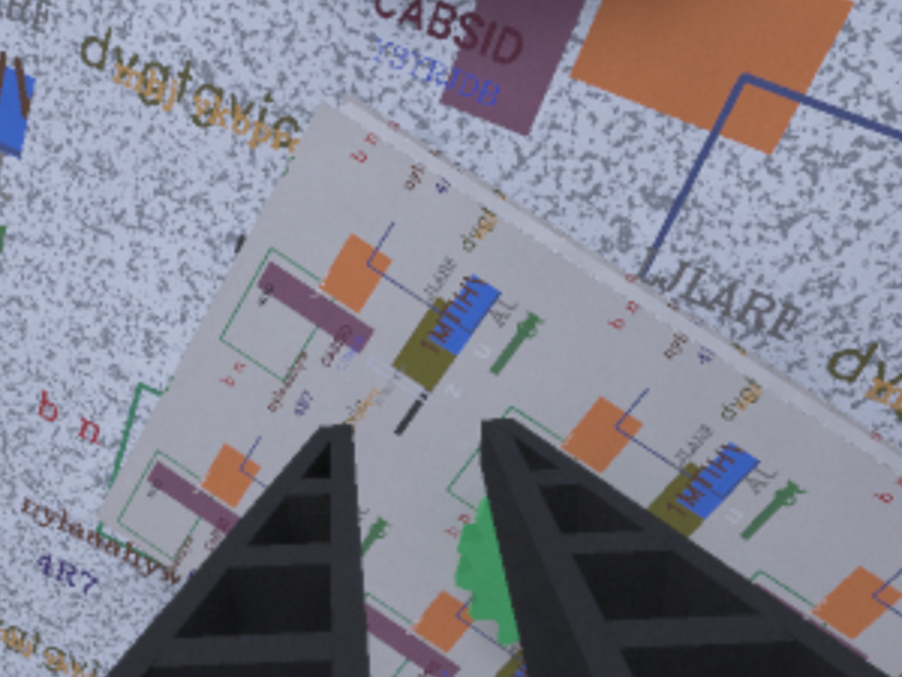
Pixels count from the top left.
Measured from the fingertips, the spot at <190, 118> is 14.1 centimeters away.
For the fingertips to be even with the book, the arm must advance 7.5 centimeters.
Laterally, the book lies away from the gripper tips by 5.0 centimeters right.
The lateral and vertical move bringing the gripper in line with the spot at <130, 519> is 6.7 centimeters left and 9.1 centimeters down.
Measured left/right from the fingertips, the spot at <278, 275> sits 2.3 centimeters left.
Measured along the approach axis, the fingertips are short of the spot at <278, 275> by 9.8 centimeters.
